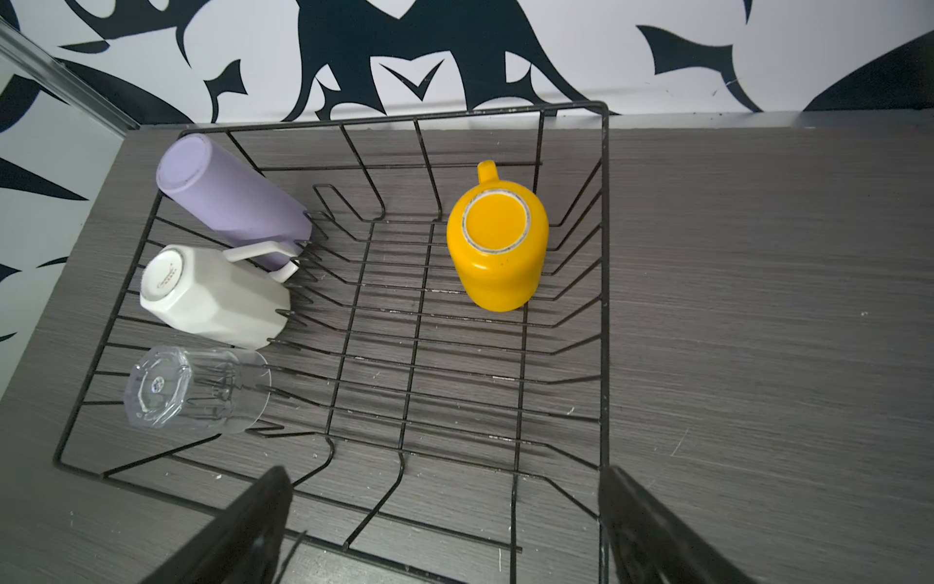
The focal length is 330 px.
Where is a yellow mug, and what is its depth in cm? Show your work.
Location: (497, 222)
Opposite edges: (450, 213), (542, 266)
Size in the image = sqrt((542 - 450)**2 + (266 - 213)**2) = 106 px
True size ~ 8.1 cm
Depth = focal length * true size / size in the image = 330 * 8.1 / 106 = 25.2 cm
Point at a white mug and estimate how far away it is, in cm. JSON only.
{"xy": [206, 293], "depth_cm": 28.1}
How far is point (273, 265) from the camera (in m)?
0.357
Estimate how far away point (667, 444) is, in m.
0.290
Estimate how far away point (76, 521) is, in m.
0.382
